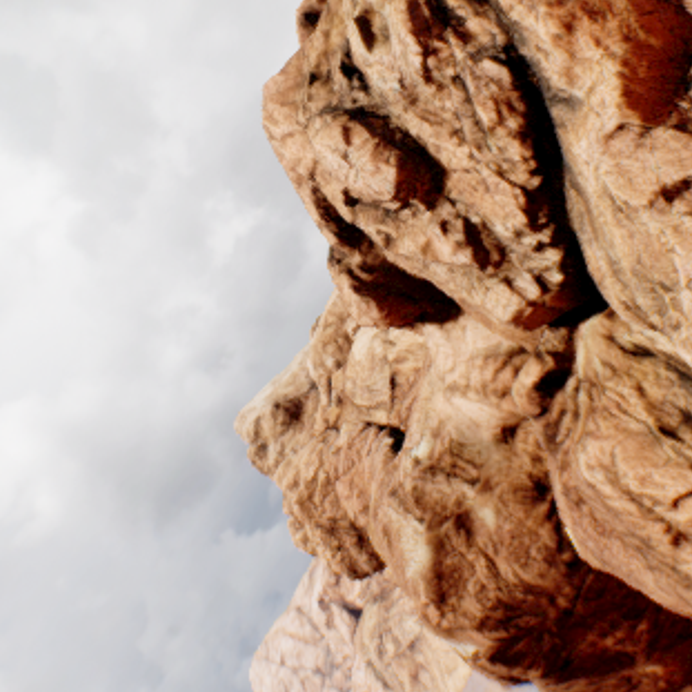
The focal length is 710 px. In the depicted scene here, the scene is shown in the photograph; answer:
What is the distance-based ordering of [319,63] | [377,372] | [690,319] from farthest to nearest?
[377,372], [319,63], [690,319]

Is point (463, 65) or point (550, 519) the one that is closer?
point (463, 65)

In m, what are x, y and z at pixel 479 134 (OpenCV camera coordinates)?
(3.63, -5.67, 18.51)

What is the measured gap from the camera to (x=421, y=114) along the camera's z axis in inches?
760

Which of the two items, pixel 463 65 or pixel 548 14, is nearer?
pixel 548 14

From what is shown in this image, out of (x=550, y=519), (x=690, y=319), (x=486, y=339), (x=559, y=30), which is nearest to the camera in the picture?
(x=690, y=319)

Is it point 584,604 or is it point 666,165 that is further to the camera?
point 584,604

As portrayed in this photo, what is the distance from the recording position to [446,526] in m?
30.7

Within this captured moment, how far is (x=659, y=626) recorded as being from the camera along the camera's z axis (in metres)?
33.0

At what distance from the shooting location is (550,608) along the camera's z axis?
102ft

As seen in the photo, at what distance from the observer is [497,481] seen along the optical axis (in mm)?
29013

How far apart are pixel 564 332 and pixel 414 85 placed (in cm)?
874

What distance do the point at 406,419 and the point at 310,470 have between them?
41.2 metres

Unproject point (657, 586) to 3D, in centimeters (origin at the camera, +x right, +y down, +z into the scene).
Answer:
(901, 656, 2361)

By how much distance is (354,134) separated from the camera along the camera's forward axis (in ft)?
65.0

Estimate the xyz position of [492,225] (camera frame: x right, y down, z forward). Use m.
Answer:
(4.09, -3.43, 19.70)

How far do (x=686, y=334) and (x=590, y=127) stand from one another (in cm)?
493

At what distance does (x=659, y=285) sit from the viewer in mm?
15791

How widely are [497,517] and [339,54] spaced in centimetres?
1835

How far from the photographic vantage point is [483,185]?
19034mm

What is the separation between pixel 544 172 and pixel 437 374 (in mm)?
11511

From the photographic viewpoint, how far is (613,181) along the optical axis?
635 inches

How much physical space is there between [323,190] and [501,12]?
8.91 m
